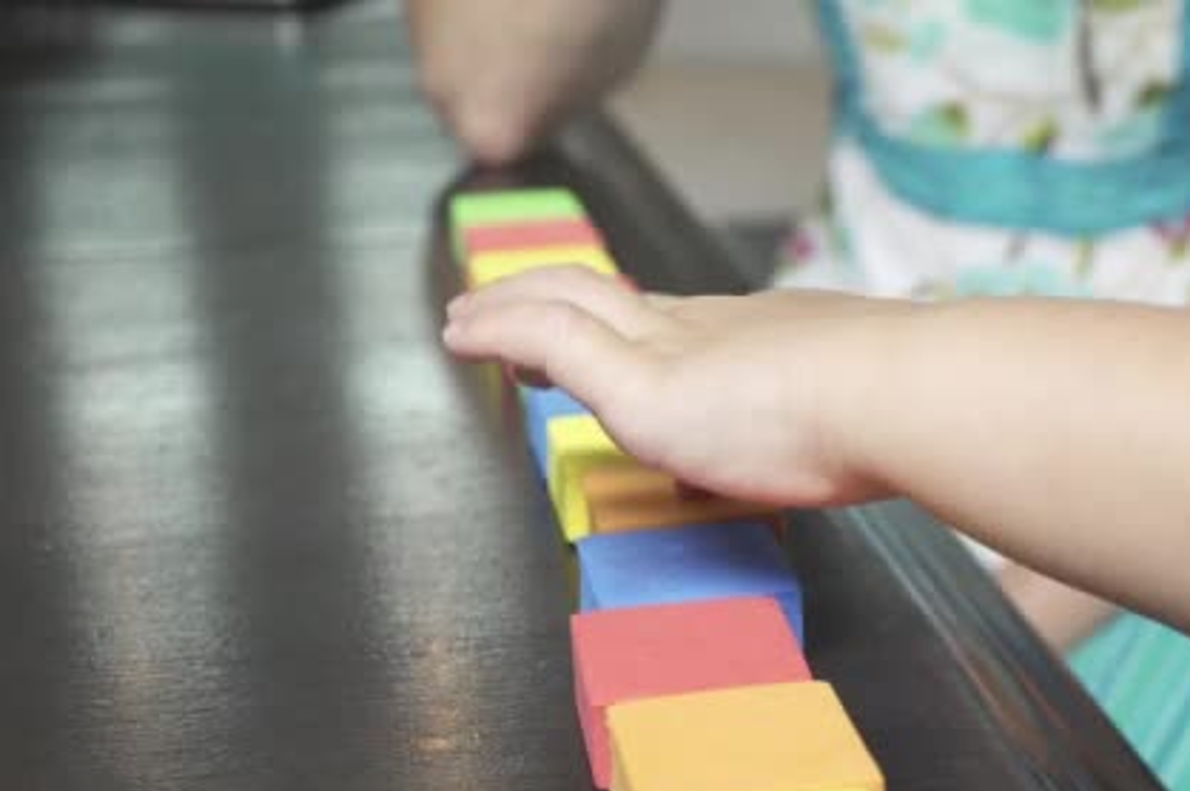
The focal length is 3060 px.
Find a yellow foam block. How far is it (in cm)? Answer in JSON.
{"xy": [735, 749], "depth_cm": 49.7}
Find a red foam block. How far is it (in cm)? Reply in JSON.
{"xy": [676, 658], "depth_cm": 52.8}
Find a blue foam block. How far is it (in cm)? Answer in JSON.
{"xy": [687, 567], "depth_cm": 56.7}
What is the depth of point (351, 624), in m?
0.571
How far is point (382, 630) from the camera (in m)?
0.568
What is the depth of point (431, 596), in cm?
58.3
